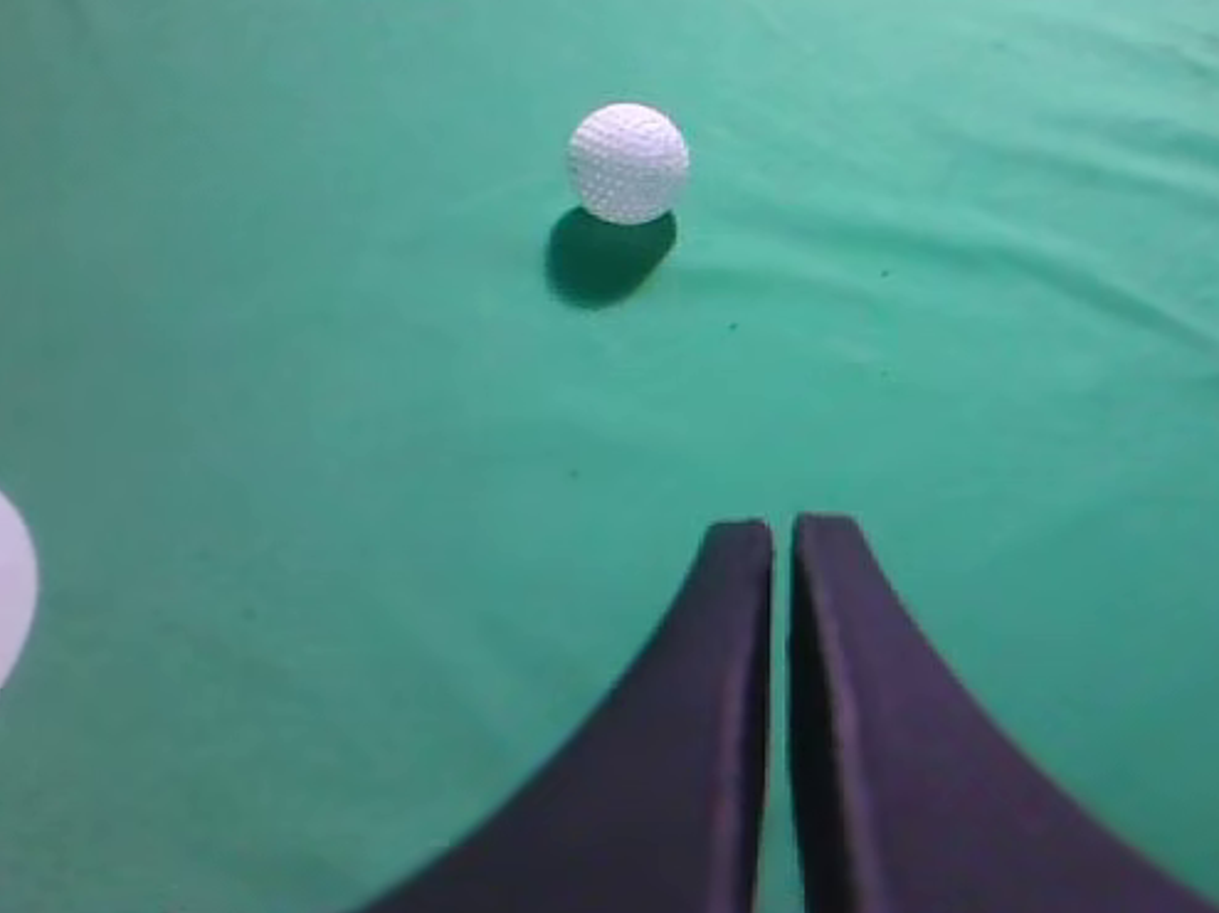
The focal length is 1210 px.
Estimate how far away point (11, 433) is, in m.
0.35
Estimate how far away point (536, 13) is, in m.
0.49
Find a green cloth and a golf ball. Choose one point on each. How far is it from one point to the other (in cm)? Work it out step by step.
Green cloth: pixel (1101, 75), depth ≈ 45.7 cm
Golf ball: pixel (625, 154), depth ≈ 38.0 cm
Difference in the image plane ≈ 17.4 cm
Depth difference = 45.7 − 38.0 = 7.7 cm
Total distance = √(difference in the image plane² + depth difference²) = √(17.4² + 7.7²) = 19.0 cm
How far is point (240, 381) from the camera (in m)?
0.36
